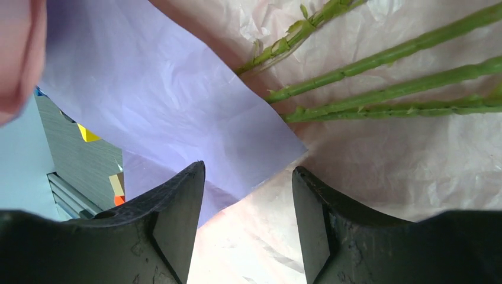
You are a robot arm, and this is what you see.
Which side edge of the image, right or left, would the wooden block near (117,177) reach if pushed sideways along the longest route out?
right

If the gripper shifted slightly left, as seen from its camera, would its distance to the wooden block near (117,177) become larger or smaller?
smaller

